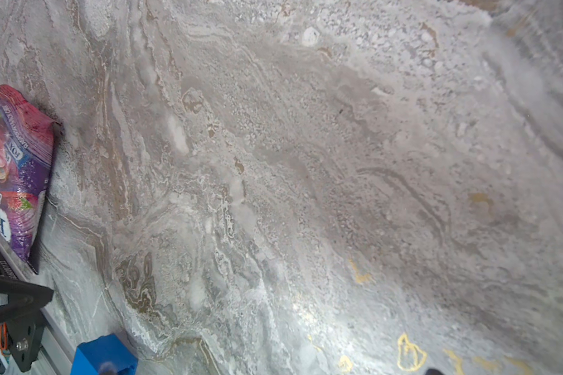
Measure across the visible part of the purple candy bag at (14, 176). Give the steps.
True size ≈ 19.3 cm
Endpoints: (4, 251), (25, 98)
Size in pixels = sqrt((25 - 4)^2 + (251 - 98)^2) = 154 px
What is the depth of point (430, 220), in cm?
14.4
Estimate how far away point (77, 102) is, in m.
0.304
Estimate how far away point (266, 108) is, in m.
0.191
